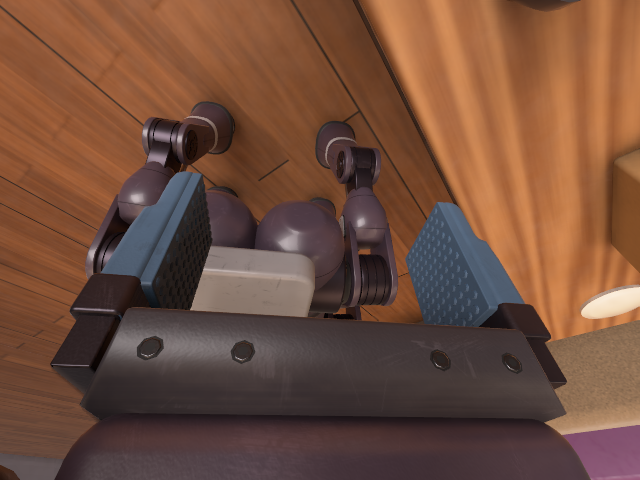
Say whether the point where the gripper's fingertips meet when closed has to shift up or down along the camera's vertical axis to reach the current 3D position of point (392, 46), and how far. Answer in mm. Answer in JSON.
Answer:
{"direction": "up", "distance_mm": 212}

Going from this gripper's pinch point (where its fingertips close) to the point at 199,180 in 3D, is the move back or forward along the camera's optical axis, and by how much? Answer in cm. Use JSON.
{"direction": "back", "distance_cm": 2.3}

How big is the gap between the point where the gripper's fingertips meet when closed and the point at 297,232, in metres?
0.300

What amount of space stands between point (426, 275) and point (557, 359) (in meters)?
1.394

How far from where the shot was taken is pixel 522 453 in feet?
0.178

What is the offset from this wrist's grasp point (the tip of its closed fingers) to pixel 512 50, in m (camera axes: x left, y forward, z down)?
(-0.223, 0.208, -0.211)

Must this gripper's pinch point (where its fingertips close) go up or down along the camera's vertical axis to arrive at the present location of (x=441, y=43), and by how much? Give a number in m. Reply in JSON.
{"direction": "up", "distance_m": 0.215}

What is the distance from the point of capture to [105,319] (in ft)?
0.220

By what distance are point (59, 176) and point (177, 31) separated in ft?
2.106

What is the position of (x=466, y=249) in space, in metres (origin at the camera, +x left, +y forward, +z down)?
(-0.052, 0.105, 0.003)

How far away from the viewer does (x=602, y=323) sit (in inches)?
33.02

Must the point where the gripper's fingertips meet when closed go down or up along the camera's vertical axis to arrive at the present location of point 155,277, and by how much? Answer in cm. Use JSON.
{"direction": "down", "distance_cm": 1.8}

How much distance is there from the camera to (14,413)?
281.6 centimetres

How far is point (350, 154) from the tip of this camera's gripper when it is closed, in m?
0.481

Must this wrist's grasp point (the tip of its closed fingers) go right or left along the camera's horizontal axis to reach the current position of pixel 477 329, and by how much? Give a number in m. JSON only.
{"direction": "right", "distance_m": 0.040}

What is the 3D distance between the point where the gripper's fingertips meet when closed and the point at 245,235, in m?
0.330

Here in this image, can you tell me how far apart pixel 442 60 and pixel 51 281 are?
1748mm

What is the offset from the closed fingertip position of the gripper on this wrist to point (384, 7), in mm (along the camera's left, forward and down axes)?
(-68, 176, -236)

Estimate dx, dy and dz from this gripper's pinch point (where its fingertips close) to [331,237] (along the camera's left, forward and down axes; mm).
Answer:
(-18, 318, 4)

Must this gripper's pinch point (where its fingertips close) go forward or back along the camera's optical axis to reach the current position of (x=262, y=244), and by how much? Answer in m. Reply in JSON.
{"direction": "forward", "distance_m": 0.315}
